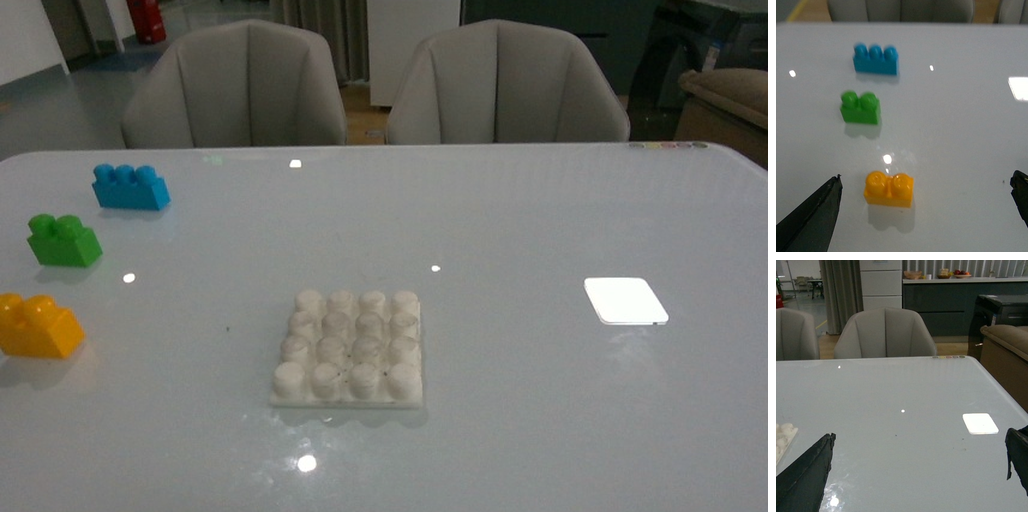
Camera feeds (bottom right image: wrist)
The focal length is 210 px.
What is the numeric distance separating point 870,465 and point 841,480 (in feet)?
0.198

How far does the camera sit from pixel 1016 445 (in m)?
0.093

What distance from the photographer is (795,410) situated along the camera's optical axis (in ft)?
1.858

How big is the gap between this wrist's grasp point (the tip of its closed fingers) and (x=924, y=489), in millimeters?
312

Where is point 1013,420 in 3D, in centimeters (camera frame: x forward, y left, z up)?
(53.9, -28.3, -8.9)

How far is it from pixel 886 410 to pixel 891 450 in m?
0.149

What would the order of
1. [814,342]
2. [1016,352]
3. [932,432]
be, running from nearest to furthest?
[932,432], [814,342], [1016,352]

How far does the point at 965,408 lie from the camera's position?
1.917 ft

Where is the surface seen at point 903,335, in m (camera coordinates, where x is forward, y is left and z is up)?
(0.986, -0.005, 0.235)

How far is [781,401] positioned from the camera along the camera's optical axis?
1.993 feet

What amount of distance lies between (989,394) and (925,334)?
1.444 ft

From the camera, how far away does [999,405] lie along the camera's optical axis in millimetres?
599

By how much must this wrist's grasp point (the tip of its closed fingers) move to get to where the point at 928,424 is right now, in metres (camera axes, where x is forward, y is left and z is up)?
(0.424, -0.062, -0.071)

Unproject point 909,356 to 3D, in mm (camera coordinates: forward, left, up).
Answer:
(1005, -35, 142)

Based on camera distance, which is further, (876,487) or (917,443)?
(917,443)

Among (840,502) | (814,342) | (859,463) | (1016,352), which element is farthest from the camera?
(1016,352)

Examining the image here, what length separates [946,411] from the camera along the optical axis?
0.571m

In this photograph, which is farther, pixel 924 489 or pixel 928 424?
pixel 928 424

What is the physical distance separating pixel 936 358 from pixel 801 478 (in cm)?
86.3

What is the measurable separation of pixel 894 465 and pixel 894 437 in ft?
0.261

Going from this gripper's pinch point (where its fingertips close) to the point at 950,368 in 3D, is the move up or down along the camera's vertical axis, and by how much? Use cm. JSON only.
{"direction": "up", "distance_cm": 9.0}

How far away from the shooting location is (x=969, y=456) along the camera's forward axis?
0.432 meters

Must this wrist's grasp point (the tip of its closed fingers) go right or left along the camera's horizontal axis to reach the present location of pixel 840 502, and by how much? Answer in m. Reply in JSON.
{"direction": "left", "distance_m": 0.106}

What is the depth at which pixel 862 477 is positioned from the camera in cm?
38.3

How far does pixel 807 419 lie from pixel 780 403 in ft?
0.450

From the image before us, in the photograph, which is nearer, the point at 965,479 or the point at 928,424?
the point at 965,479

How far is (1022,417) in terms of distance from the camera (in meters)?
0.552
